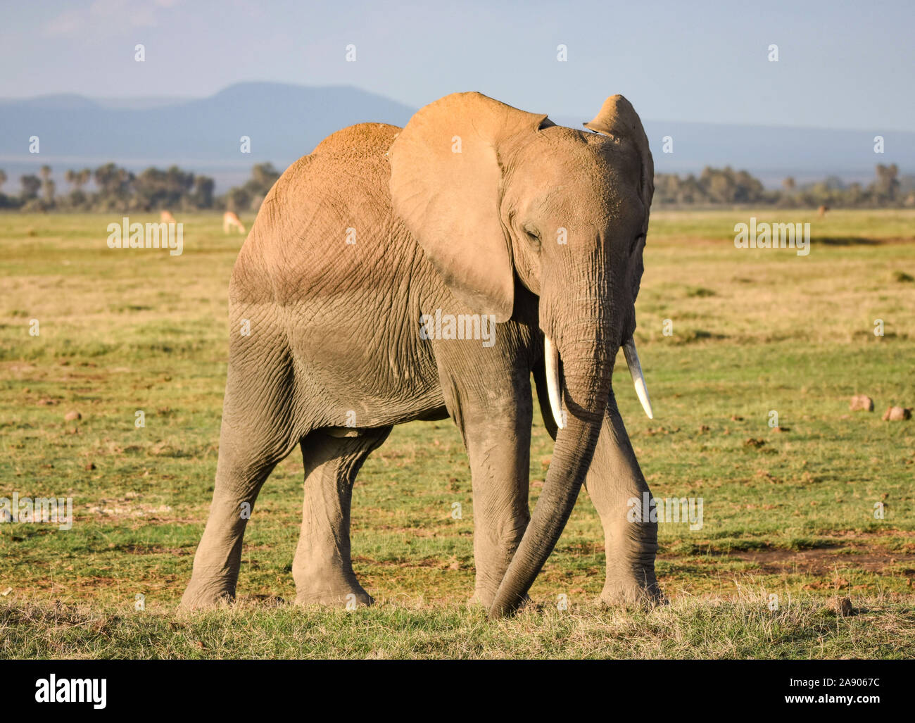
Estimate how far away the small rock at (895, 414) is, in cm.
1321.1
